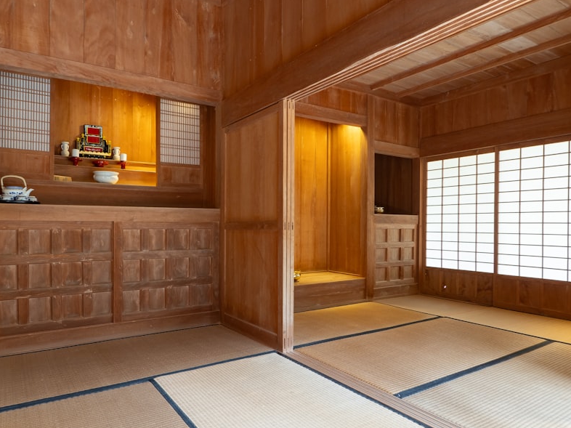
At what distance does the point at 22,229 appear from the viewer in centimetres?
314

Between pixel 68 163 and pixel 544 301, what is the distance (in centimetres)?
605

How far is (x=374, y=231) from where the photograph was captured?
18.4 feet

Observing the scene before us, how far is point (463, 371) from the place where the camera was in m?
2.91

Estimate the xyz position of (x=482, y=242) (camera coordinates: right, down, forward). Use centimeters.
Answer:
(269, 40, 558)

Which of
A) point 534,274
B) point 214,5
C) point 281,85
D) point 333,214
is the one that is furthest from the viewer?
point 333,214

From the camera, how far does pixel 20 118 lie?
3567 mm

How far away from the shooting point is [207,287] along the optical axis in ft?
13.5

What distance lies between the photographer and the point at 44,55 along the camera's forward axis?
10.6 ft

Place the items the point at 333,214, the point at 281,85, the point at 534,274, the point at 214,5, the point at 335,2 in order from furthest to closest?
the point at 333,214 → the point at 534,274 → the point at 214,5 → the point at 281,85 → the point at 335,2

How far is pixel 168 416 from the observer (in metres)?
2.07

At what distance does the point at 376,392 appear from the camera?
2492 mm

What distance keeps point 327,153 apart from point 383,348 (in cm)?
359

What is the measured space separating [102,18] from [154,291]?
103 inches

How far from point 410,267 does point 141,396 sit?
4.72m

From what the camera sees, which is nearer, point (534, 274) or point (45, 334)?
point (45, 334)

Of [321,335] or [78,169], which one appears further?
[78,169]

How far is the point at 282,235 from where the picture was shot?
331cm

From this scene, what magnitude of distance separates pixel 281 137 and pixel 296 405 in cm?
208

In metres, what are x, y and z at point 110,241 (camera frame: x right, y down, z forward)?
(-1.67, 0.26, 3.57)

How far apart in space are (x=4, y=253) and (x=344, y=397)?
2.89 m

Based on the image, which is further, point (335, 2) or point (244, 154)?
point (244, 154)

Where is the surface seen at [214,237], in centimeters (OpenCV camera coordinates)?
(-78, 26, 418)
